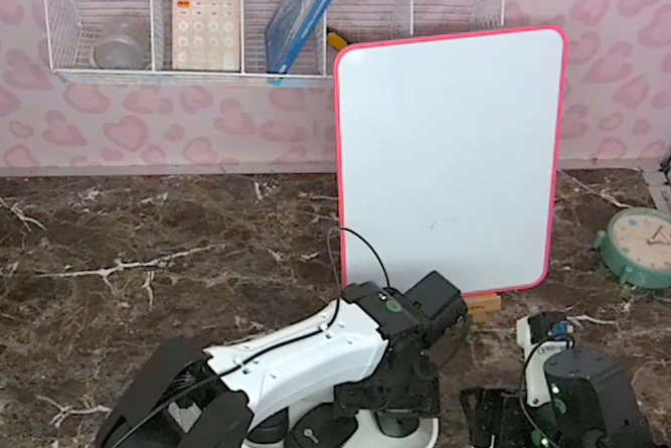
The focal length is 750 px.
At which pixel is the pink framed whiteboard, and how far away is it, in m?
(449, 156), 0.913 m
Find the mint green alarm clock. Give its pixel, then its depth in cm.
(643, 249), 109.0 cm
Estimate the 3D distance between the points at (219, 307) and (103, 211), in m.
0.264
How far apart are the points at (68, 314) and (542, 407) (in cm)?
64.4
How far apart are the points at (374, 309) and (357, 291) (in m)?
0.023
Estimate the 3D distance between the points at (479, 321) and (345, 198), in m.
0.280
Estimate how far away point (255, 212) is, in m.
1.180
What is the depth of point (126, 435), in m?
0.579
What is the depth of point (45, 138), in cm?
122.7
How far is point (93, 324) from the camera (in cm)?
104.9
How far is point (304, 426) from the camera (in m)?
0.917
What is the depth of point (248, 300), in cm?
106.6
